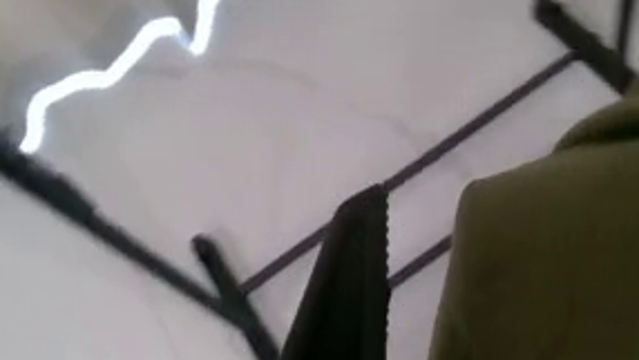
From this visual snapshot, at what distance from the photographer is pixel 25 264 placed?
1339 millimetres

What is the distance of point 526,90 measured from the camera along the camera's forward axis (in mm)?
1199

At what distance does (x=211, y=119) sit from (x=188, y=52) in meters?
0.175

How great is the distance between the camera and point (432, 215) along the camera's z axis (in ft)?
3.765

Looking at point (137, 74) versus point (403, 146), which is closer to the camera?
point (403, 146)

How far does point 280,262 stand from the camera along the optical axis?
46.93 inches

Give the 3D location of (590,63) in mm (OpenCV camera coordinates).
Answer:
(445, -189, 1175)

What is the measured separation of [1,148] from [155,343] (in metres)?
0.619

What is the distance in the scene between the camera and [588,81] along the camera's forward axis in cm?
117.3

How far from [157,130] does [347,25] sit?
408mm

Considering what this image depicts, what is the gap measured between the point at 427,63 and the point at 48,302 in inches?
31.19

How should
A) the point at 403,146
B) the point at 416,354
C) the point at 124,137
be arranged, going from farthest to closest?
the point at 124,137
the point at 403,146
the point at 416,354

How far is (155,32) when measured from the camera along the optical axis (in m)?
1.493

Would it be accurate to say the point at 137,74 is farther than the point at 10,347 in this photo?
Yes

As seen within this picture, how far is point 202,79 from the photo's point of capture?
4.647ft

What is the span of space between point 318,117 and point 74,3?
1.651ft

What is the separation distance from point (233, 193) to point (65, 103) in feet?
1.466

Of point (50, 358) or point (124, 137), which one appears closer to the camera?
point (50, 358)

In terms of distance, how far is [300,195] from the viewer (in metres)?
1.239

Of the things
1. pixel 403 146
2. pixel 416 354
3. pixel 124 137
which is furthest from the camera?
pixel 124 137

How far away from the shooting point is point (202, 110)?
138.3 cm

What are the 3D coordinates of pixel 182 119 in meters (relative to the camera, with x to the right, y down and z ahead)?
(-0.256, -0.110, 1.386)

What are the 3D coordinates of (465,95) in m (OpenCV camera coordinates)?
(0.250, -0.142, 1.231)
